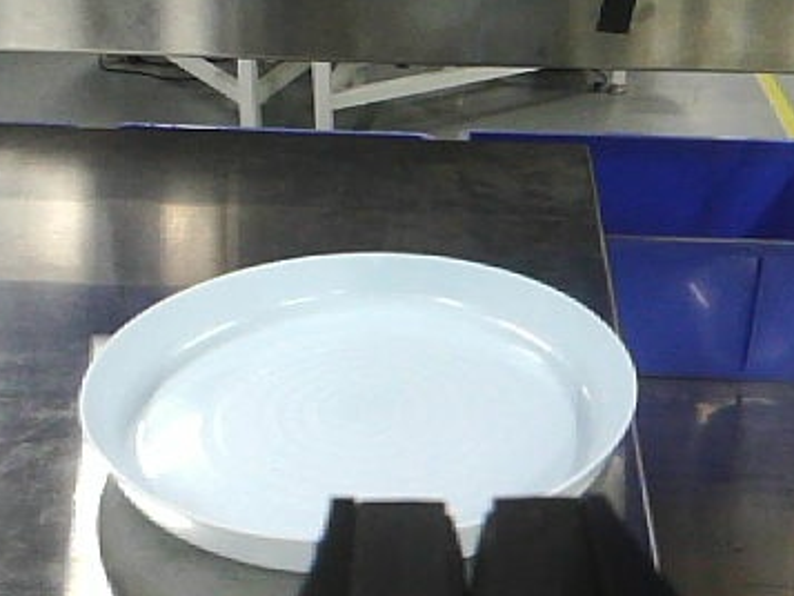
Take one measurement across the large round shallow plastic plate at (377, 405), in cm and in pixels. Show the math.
Physical span ≈ 17.6 cm
Opposite edges: (88, 437), (634, 378)
Span in pixels = √((634 - 88)² + (437 - 378)²) = 549 px
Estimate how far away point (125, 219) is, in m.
0.541
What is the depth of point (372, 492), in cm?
34.7
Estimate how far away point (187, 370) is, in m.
0.405
